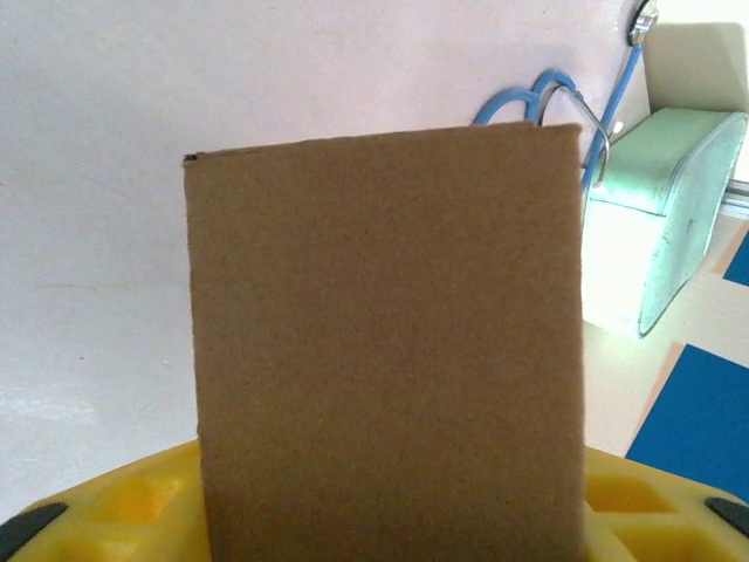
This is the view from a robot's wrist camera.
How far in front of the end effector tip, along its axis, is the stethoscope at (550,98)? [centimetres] about 36.6 centimetres
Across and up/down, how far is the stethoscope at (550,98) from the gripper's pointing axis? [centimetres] right by 15.1 centimetres, up by 4.1 centimetres
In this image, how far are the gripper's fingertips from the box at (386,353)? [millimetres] about 46 millimetres
